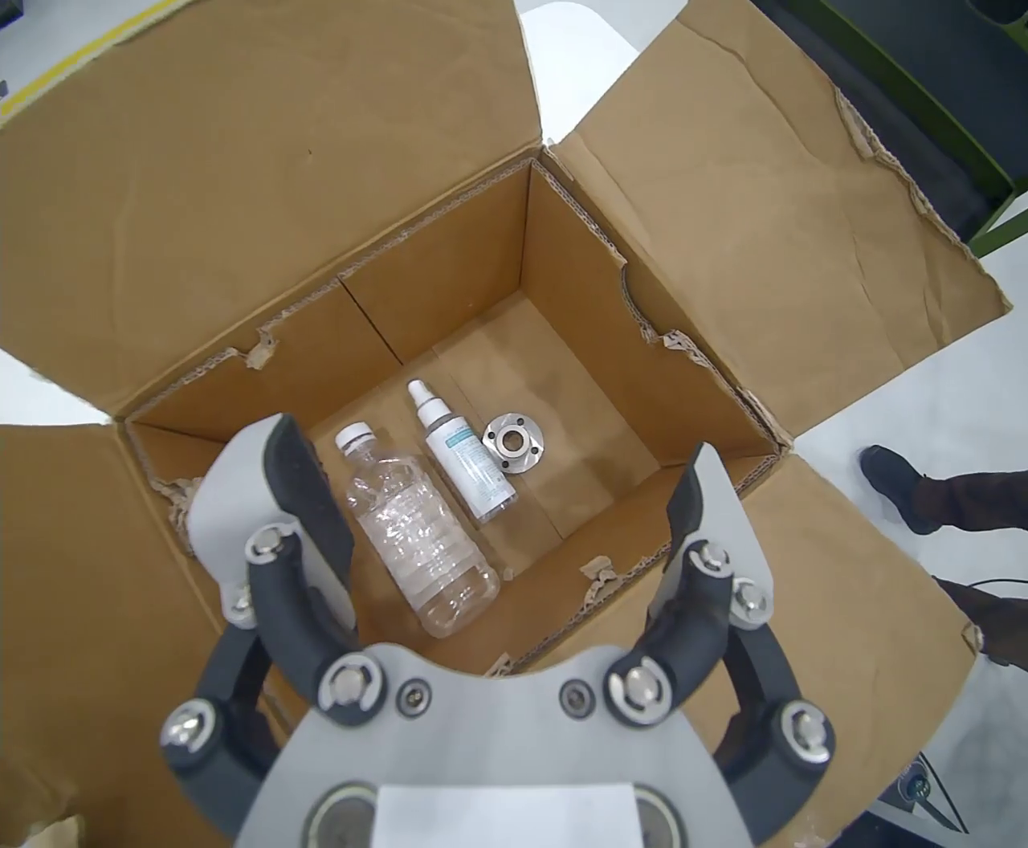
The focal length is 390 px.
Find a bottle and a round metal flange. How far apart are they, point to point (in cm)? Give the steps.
Bottle: at (437, 566), depth ~ 30.1 cm
Round metal flange: at (511, 437), depth ~ 35.9 cm
Offset across the image ~ 11.7 cm
Depth offset = 35.9 - 30.1 = 5.8 cm
Total distance = sqrt(offset across the image**2 + depth offset**2) = sqrt(11.7**2 + 5.8**2) = 13.1 cm
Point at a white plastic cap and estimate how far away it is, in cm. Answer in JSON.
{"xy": [434, 407], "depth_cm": 33.8}
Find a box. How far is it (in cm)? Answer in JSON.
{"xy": [259, 210], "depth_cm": 19.0}
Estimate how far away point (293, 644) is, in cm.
6.6
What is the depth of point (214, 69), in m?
0.150
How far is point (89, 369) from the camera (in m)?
0.191
